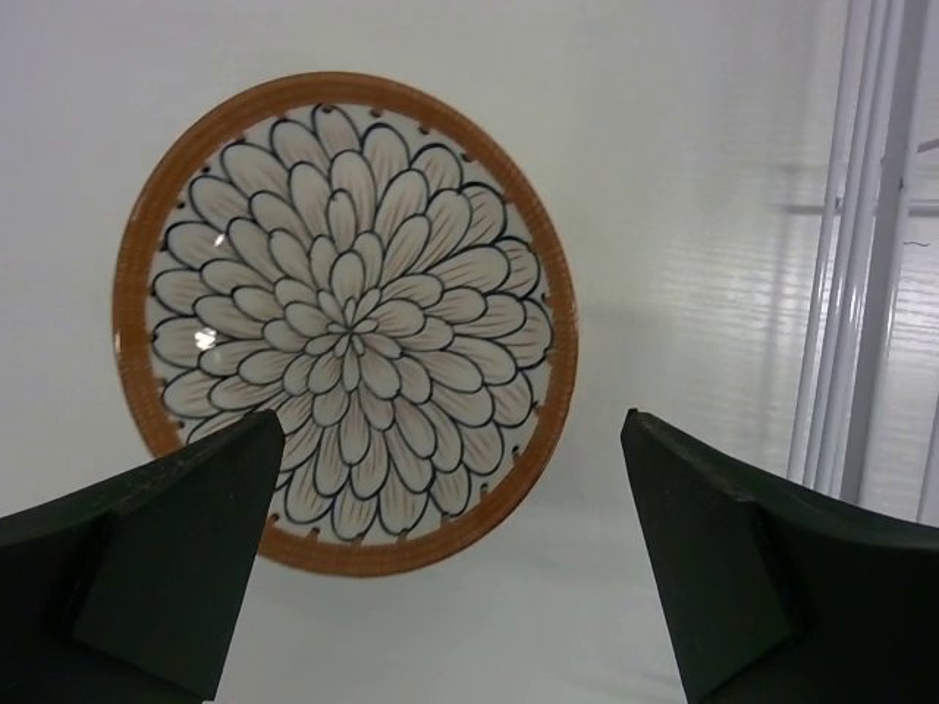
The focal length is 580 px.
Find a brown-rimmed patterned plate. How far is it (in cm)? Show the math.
Position in the image: (341, 263)
Opposite edges: (168, 154), (530, 487)
Size in pixels = sqrt((530 - 168)^2 + (487 - 154)^2) = 492 px
True size: about 20.3 cm
Distance from the camera = focal length * true size / size in pixels = 580 * 20.3 / 492 = 23.9 cm
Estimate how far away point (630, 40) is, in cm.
22.4
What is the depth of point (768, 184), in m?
0.218
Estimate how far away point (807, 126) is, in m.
0.213
